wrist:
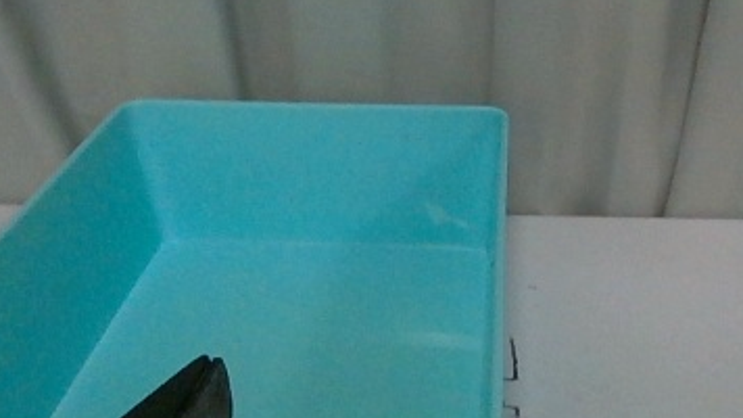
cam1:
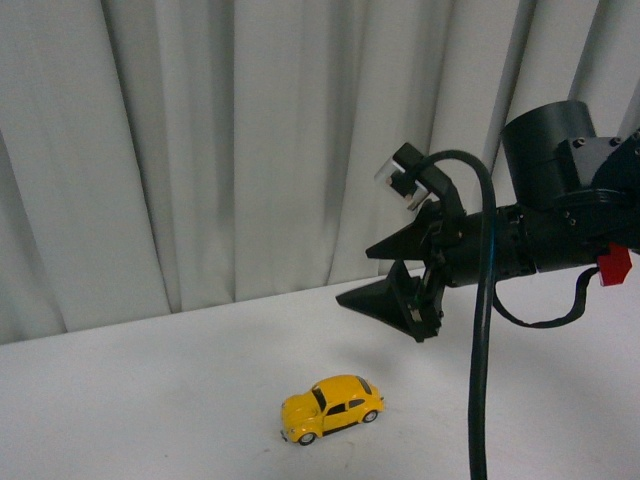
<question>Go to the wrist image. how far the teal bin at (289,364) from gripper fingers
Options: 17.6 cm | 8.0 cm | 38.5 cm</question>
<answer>38.5 cm</answer>
